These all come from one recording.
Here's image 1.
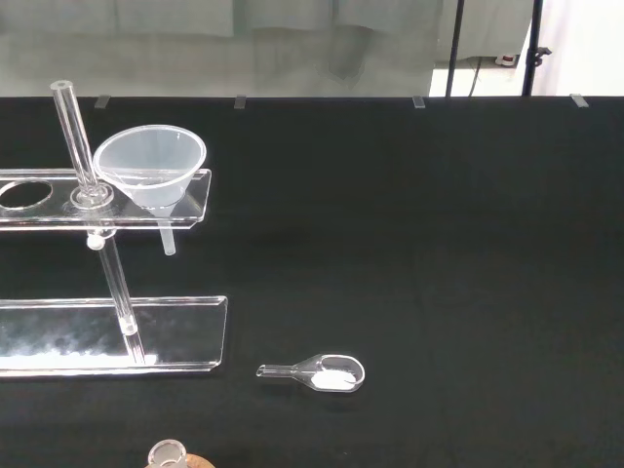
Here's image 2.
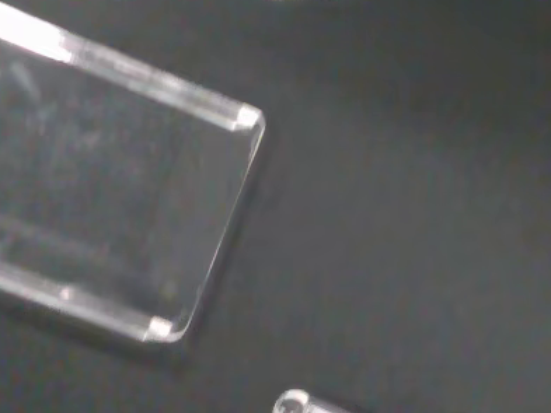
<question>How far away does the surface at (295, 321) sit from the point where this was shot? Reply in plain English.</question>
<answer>That's 31.4 cm.</answer>
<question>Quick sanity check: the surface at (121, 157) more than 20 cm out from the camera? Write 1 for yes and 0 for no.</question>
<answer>1</answer>
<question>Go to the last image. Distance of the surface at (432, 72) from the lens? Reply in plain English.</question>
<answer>Depth: 37.5 cm.</answer>
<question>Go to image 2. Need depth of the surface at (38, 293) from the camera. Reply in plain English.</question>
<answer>29.7 cm.</answer>
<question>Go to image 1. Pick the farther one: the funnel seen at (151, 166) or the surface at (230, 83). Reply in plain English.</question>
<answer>My answer is the surface at (230, 83).</answer>
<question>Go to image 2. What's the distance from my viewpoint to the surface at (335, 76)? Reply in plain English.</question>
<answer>Maybe 36.2 cm.</answer>
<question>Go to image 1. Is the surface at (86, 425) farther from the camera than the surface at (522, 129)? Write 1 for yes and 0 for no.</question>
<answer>0</answer>
